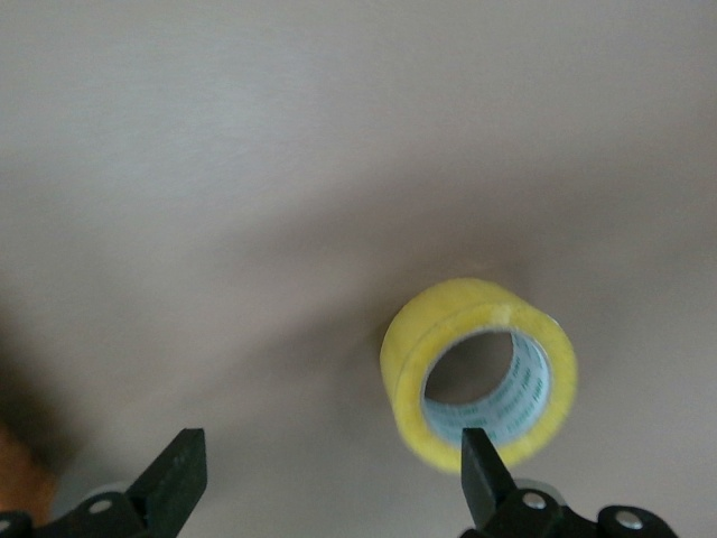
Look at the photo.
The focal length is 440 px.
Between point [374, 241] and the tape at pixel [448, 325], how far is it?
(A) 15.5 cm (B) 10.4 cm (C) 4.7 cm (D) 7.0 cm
(D) 7.0 cm
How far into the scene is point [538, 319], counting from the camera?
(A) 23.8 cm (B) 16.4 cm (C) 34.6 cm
(A) 23.8 cm
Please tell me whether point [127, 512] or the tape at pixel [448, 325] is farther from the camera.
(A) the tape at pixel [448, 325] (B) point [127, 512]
(A) the tape at pixel [448, 325]
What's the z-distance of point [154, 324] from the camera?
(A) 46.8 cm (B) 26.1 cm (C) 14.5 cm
(B) 26.1 cm
